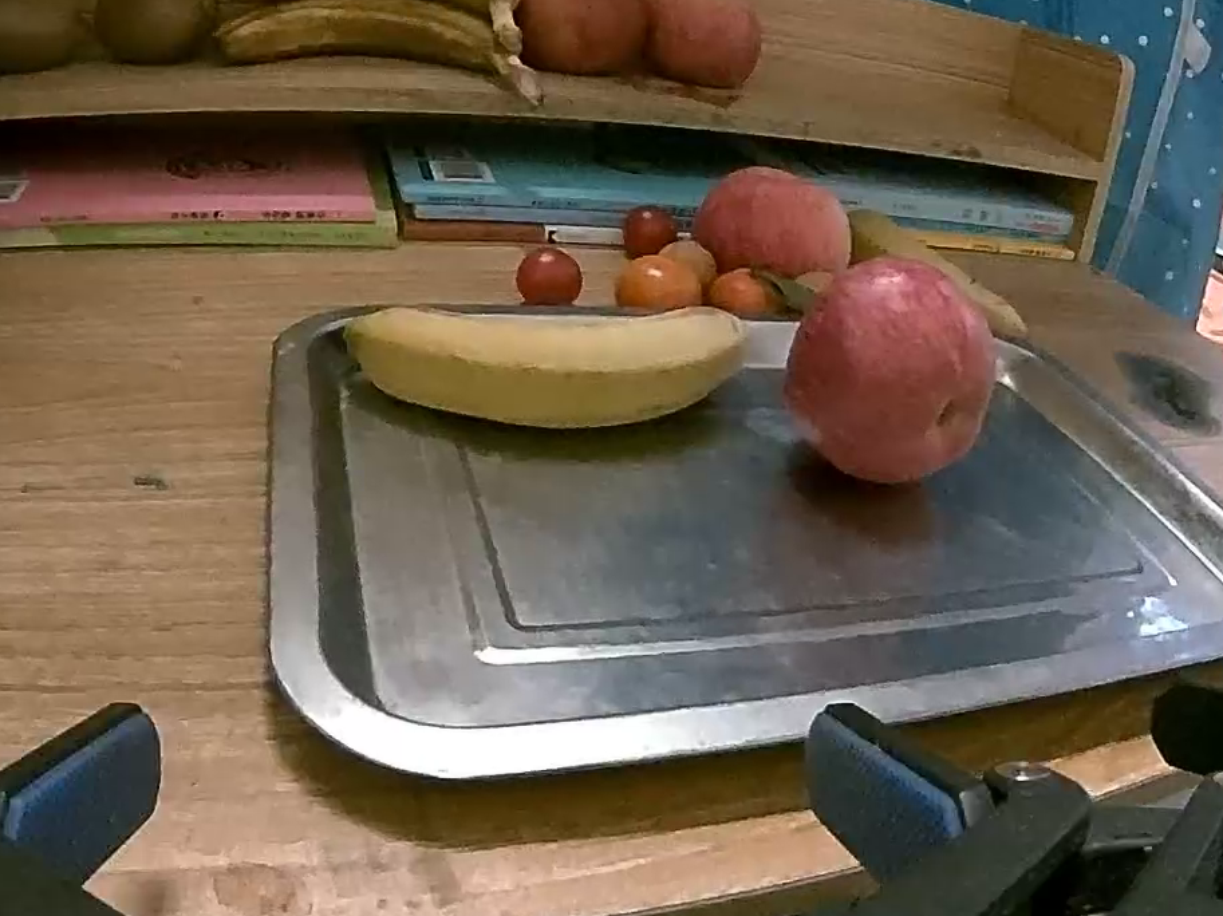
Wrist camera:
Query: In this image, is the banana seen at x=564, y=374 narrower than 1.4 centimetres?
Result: nope
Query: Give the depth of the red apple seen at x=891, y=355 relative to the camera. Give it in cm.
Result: Depth: 25.4 centimetres.
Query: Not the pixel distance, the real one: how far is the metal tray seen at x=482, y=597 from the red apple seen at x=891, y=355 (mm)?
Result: I get 128 millimetres.
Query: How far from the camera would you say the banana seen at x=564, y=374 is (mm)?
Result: That's 283 millimetres.
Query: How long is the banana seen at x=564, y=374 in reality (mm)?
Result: Maybe 117 millimetres.
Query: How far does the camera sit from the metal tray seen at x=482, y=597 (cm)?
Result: Its depth is about 23.1 centimetres.
